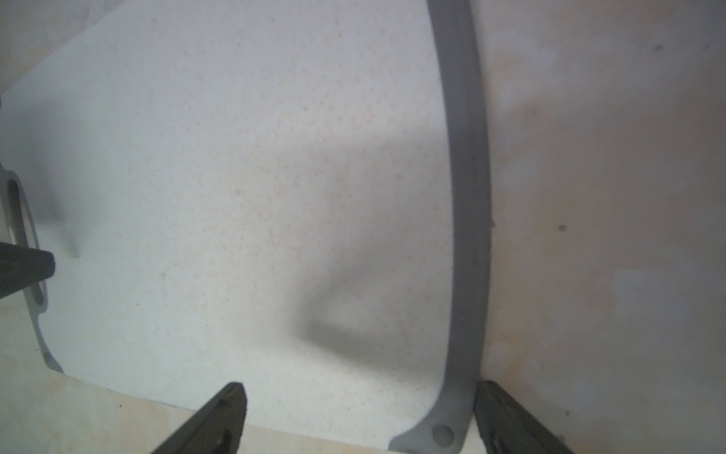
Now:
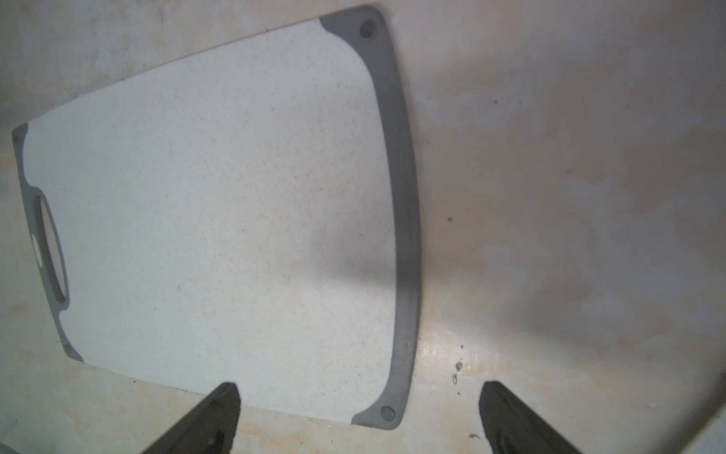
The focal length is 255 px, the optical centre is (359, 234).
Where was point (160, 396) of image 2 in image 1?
[148, 424]
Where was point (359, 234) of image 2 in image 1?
[412, 241]
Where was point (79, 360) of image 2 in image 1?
[60, 371]
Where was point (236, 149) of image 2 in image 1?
[249, 125]
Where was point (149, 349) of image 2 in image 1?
[137, 368]
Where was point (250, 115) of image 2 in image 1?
[268, 81]
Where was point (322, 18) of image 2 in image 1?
out of view
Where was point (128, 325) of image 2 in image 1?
[114, 339]
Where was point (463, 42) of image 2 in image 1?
out of view
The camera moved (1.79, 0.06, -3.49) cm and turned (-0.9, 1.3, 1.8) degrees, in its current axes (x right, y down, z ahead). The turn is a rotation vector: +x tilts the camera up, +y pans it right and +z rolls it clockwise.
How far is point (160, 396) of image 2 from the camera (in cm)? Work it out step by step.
Match in image 1: (148, 424)
Lens distortion: small, but non-square pixels can throw off triangulation
Depth ≈ 21.0 cm
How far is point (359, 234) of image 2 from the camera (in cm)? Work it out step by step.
Match in image 1: (412, 241)
Lens distortion: small
Corrected for the turn = (412, 241) rotated by (0.9, -1.3, -1.8) degrees = (406, 235)
Disparity in x = 406 − 359 = 47 px
Pixels from centre = 406 − 359 = 47 px
Depth = (focal length × move right − pixels from centre × move ahead) / disparity = (255 × 1.79 − 47 × (-3.49)) / 47 = (456.45 − (-164.03)) / 47 = 620.48 / 47 = 13.2 cm
